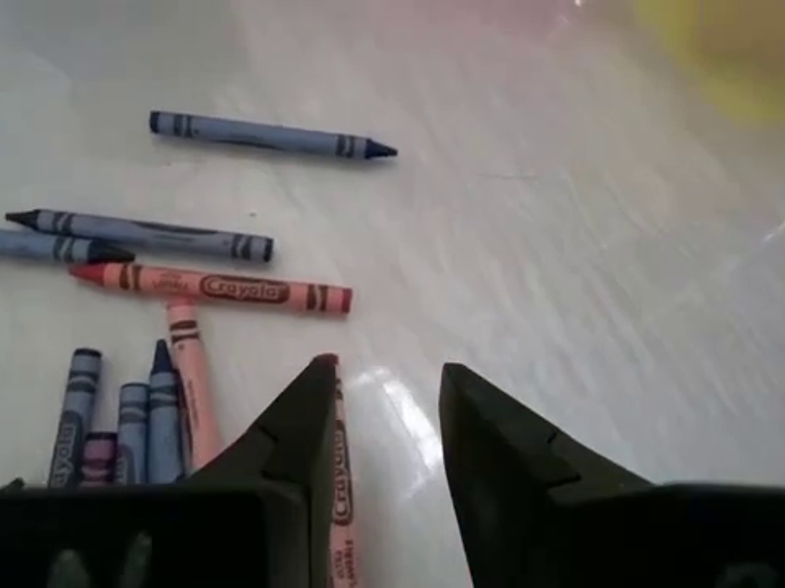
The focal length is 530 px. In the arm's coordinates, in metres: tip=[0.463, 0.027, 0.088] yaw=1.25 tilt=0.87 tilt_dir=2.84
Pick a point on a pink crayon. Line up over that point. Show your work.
Pink crayon: at (188, 350)
Spot straight below the gripper: (379, 450)
Error right in the picture ≈ -0.058 m
Error up in the picture ≈ 0.027 m
Picture right, in the arm's axes = (cos(yaw), sin(yaw)) = (cos(1.25), sin(1.25)) = (0.315, 0.949)
Picture up, in the arm's axes = (-sin(yaw), cos(yaw)) = (-0.949, 0.315)
Move = error right × picture right + error up × picture up = -0.058 × (0.315, 0.949) + 0.027 × (-0.949, 0.315) = (-0.044, -0.047) m
New position = tip + move = (0.463, 0.027) + (-0.044, -0.047) = (0.419, -0.020) m
Distance to move = √((-0.044)² + (-0.047)²) = 0.064 m
Already lined up (within 0.02 m)? 0.064 ≥ 0.02, so no
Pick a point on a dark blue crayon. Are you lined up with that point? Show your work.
Dark blue crayon: at (85, 361)
Spot straight below the gripper: (379, 450)
Error right in the picture ≈ -0.088 m
Error up in the picture ≈ 0.023 m
Picture right, in the arm's axes = (cos(yaw), sin(yaw)) = (cos(1.25), sin(1.25)) = (0.315, 0.949)
Picture up, in the arm's axes = (-sin(yaw), cos(yaw)) = (-0.949, 0.315)
Move = error right × picture right + error up × picture up = -0.088 × (0.315, 0.949) + 0.023 × (-0.949, 0.315) = (-0.050, -0.076) m
New position = tip + move = (0.463, 0.027) + (-0.050, -0.076) = (0.413, -0.049) m
Distance to move = √((-0.050)² + (-0.076)²) = 0.091 m
Lined up (within 0.02 m)? 0.091 ≥ 0.02, so no
